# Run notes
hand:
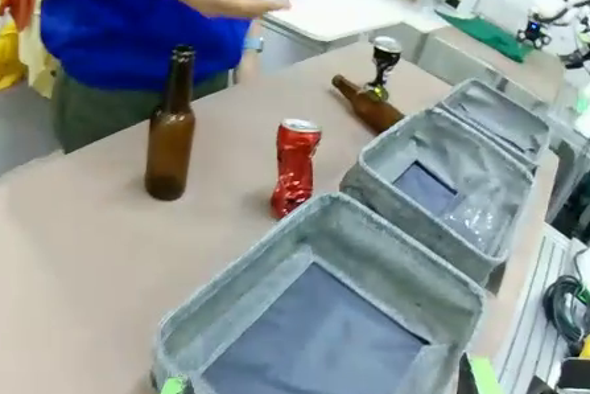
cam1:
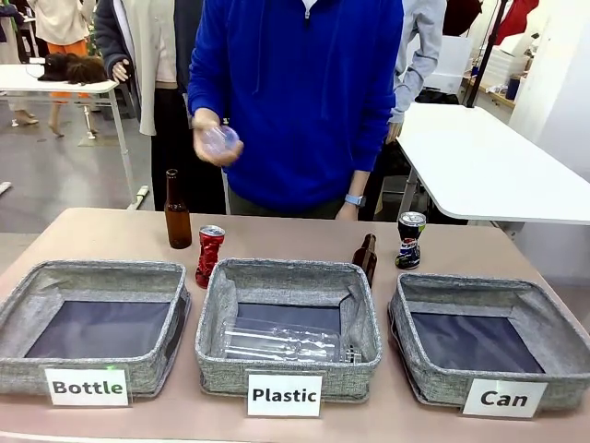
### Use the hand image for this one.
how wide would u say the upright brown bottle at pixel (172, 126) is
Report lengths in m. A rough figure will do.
Approximately 0.05 m

